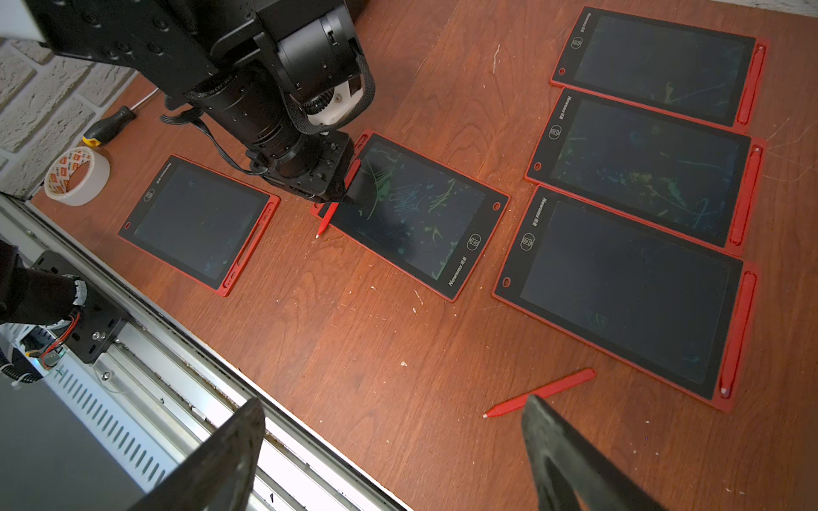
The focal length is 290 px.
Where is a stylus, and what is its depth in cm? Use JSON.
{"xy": [586, 375], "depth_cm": 28.1}
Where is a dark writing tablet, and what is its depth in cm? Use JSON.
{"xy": [643, 293], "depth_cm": 29.9}
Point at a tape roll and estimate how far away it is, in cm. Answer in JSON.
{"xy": [81, 155], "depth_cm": 45.2}
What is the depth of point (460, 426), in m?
0.286
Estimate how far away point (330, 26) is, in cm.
18.5
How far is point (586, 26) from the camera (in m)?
0.405
